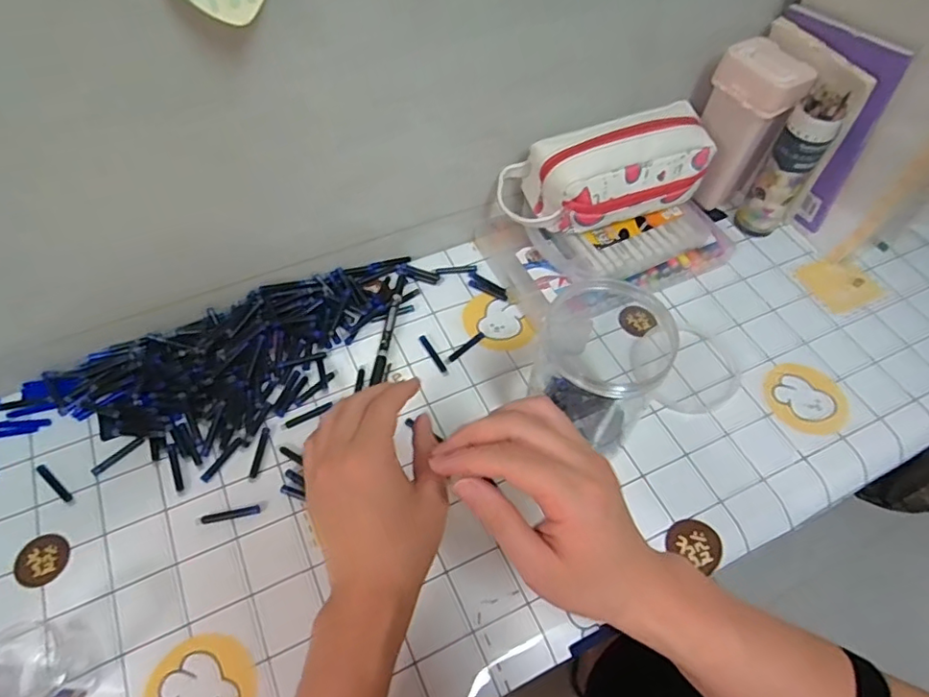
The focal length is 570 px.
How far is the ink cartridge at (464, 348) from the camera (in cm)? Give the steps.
Edges: (447, 361), (483, 333)
True size ≈ 4.6 cm
Size in pixels = √((483 − 447)² + (361 − 333)²) = 46 px
Depth = focal length × true size ÷ size in pixels = 570 × 4.6 ÷ 46 = 57.0 cm
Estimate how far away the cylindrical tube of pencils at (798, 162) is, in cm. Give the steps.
Edges: (832, 91), (748, 235)
True size ≈ 18.4 cm
Size in pixels = √((832 − 748)² + (235 − 91)²) = 167 px
Depth = focal length × true size ÷ size in pixels = 570 × 18.4 ÷ 167 = 62.8 cm
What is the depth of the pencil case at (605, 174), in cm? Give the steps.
Edges: (497, 205), (714, 144)
True size ≈ 23.2 cm
Size in pixels = √((714 − 497)² + (205 − 144)²) = 225 px
Depth = focal length × true size ÷ size in pixels = 570 × 23.2 ÷ 225 = 58.8 cm
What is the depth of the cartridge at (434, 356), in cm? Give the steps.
Edges: (420, 335), (446, 373)
True size ≈ 4.5 cm
Size in pixels = √((446 − 420)² + (373 − 335)²) = 46 px
Depth = focal length × true size ÷ size in pixels = 570 × 4.5 ÷ 46 = 55.8 cm
